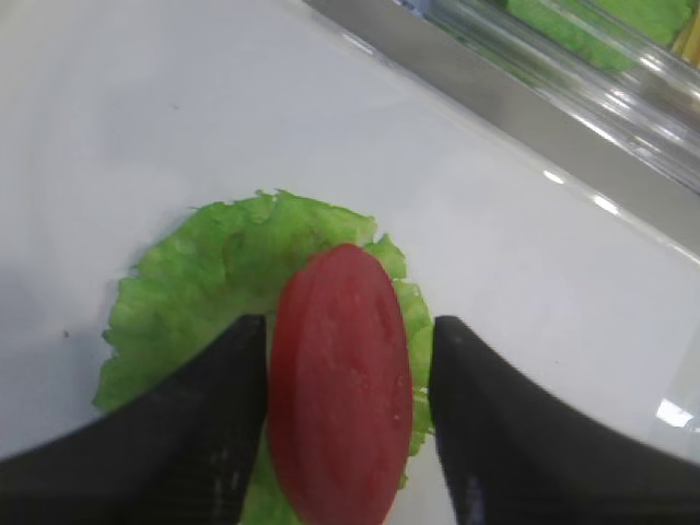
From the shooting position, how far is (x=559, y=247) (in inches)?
8.75

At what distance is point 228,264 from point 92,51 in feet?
0.340

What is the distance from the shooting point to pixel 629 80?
0.637 feet

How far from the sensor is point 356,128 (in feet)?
0.718

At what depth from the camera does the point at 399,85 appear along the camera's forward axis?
22.3 cm

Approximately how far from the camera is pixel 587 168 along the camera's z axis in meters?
0.219

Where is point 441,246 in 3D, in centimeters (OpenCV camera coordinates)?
(3.6, 0.0, 21.7)

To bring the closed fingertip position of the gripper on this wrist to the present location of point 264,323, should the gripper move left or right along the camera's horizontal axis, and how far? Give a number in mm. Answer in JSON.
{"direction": "left", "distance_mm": 19}

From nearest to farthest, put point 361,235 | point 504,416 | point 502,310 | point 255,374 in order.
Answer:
point 504,416, point 255,374, point 361,235, point 502,310

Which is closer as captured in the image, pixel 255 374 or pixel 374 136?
pixel 255 374

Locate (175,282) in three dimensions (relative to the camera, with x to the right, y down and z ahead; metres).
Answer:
(-0.061, 0.012, 0.182)

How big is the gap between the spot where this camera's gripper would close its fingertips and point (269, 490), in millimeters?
82

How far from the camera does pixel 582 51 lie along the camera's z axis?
19.4 cm

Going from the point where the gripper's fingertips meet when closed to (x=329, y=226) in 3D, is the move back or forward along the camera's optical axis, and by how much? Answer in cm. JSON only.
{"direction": "forward", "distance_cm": 6.5}

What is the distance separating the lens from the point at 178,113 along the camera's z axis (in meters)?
0.211

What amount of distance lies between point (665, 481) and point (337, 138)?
18.0 centimetres

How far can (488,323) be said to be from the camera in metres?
0.215

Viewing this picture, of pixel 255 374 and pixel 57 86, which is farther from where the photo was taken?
pixel 57 86

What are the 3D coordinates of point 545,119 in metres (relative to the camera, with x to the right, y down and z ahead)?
(0.075, -0.049, 0.209)

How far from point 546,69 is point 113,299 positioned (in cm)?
18.2

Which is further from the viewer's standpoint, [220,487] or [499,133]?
[499,133]

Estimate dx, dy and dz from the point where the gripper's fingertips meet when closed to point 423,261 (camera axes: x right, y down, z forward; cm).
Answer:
(2.9, -1.9, 9.3)

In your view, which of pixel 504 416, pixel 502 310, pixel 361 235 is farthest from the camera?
pixel 502 310

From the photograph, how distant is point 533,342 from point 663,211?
2.94 inches

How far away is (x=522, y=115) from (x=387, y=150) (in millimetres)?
55

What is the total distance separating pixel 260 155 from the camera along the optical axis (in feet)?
0.698
